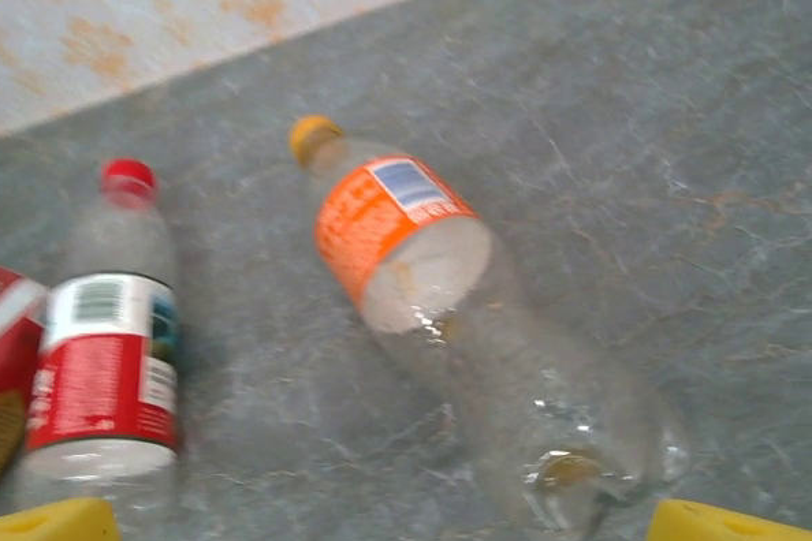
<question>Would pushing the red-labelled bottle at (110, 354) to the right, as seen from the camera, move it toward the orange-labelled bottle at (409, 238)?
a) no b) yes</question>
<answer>b)</answer>
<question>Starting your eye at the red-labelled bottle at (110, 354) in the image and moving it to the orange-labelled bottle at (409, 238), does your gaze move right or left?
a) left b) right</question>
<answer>b)</answer>
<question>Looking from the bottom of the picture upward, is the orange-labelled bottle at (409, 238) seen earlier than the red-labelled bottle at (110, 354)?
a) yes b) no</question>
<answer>b)</answer>
